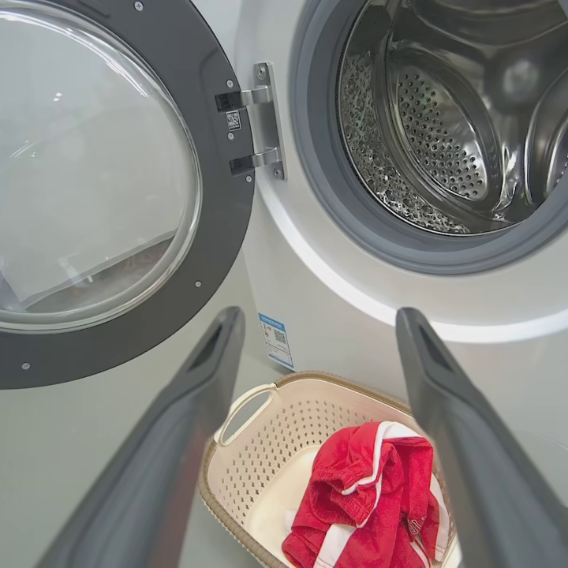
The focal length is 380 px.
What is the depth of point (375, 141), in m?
0.726
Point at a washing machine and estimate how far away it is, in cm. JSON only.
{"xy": [510, 164], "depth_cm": 66.1}
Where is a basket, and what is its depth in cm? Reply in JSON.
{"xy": [258, 462], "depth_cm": 53.2}
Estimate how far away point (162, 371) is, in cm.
80.8
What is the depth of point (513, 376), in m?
0.420
